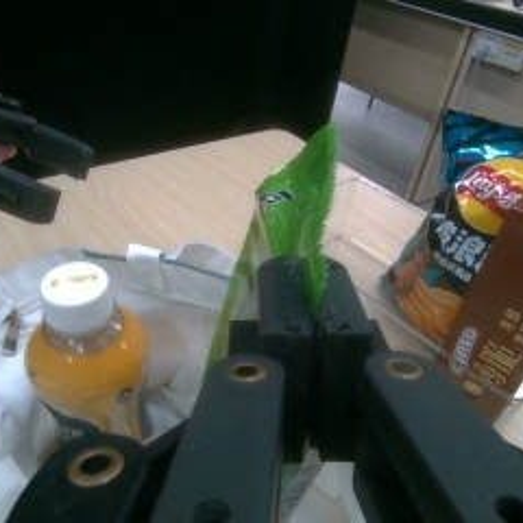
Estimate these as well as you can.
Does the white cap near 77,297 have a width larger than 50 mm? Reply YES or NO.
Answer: NO
